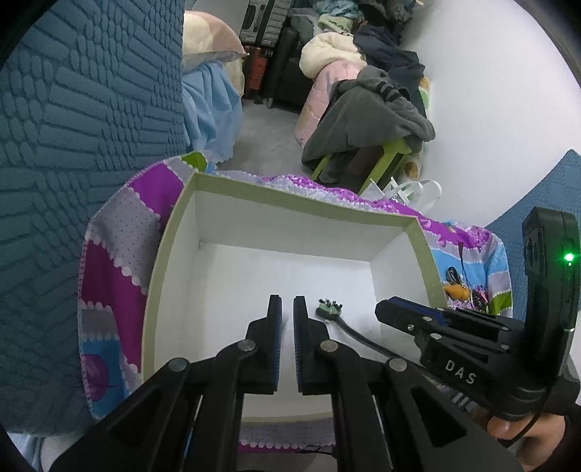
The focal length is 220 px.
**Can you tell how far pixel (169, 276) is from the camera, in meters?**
0.150m

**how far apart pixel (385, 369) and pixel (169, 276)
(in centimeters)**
15.0cm

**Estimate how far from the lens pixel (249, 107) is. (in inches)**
51.8in

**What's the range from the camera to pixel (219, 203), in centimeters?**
19.9cm

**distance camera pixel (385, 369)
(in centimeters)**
6.3cm

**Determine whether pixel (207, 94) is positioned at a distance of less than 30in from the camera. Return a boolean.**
True

